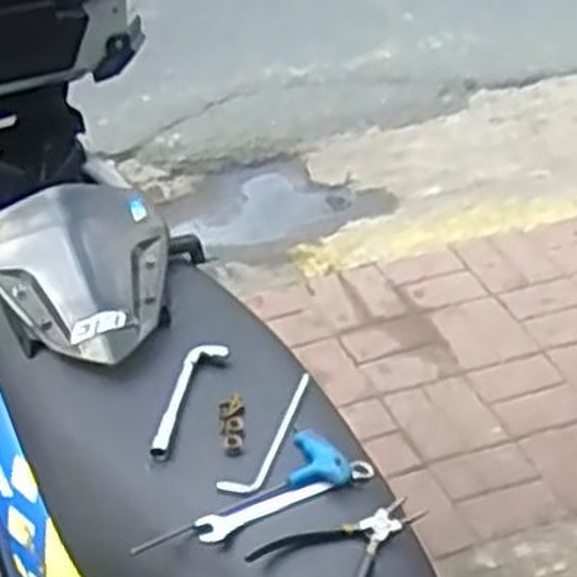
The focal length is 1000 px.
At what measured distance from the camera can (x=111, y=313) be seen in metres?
0.999

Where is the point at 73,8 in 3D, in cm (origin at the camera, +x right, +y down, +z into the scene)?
(-25.0, -32.2, 117.4)

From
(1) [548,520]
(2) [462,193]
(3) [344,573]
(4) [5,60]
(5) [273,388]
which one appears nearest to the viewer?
(3) [344,573]

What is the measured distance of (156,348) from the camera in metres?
1.008

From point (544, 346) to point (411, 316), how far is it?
0.301 metres

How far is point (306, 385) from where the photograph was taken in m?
1.003

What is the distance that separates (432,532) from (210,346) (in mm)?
989

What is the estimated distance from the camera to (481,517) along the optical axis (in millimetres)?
1903

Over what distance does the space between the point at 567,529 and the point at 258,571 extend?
4.034ft

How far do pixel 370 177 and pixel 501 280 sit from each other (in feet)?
1.659

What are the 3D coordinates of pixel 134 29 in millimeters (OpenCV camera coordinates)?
(-196, -324, 1287)

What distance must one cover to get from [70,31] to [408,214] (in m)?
1.616

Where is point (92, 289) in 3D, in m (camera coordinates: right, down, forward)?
(-0.208, 0.001, 1.047)

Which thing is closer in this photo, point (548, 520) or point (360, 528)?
point (360, 528)

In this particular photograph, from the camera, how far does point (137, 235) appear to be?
3.506 feet

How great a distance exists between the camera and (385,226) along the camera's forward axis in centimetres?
262.2

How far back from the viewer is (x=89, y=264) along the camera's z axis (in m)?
1.018

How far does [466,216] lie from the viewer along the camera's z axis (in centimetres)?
270.6

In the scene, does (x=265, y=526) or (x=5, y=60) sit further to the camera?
(x=5, y=60)

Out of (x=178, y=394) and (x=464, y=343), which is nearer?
(x=178, y=394)

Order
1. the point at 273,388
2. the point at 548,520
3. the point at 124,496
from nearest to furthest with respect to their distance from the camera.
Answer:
the point at 124,496
the point at 273,388
the point at 548,520

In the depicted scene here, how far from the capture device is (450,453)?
2.029 metres

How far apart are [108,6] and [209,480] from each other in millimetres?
620
